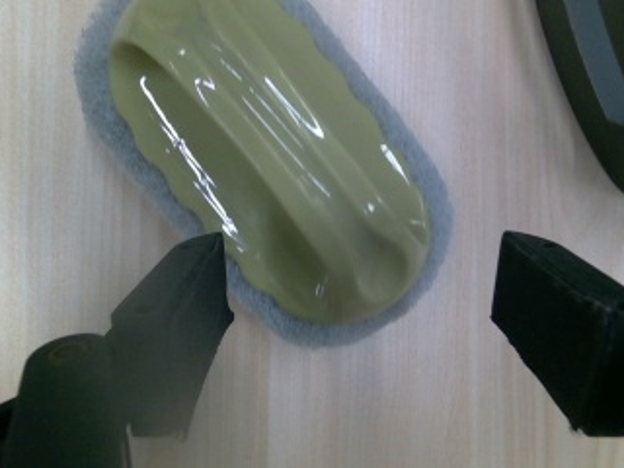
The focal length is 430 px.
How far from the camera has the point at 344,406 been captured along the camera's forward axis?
0.166 metres

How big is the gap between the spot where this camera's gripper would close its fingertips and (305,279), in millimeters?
15

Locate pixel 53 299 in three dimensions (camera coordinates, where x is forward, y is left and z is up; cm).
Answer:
(15.1, 9.1, -2.3)

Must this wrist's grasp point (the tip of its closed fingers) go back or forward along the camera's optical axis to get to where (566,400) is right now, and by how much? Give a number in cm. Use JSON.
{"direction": "back", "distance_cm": 3.7}

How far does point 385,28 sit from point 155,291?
0.132 m

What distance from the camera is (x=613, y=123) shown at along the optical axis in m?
0.154

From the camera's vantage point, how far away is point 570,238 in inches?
6.84

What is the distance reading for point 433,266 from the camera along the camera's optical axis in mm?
167

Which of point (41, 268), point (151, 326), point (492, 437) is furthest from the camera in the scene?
point (492, 437)

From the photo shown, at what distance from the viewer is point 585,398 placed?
0.231 ft

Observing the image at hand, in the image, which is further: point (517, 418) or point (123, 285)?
point (517, 418)

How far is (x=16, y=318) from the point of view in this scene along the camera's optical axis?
0.150 metres

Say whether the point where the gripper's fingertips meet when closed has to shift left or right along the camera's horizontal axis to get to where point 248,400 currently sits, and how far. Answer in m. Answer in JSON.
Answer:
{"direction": "left", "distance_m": 0.036}

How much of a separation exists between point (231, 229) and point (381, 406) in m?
0.100

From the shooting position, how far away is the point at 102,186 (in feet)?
0.492

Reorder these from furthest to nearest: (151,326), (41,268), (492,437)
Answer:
1. (492,437)
2. (41,268)
3. (151,326)

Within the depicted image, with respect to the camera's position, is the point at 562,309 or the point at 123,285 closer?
the point at 562,309

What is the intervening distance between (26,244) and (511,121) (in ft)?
0.611

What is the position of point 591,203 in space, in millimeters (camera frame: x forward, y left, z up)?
(174, -117, 13)

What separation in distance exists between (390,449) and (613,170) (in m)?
0.145

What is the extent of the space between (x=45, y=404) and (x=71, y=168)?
0.373 feet

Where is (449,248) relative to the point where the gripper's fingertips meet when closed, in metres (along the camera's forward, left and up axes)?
(0.055, -0.043, 0.001)

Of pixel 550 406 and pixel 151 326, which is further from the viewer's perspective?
pixel 550 406

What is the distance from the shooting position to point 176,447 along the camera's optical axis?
15.9 centimetres

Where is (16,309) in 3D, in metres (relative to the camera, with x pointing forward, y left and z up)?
(0.150, 0.103, -0.026)

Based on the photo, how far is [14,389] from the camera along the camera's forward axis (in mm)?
152

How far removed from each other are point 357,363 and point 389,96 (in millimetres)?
104
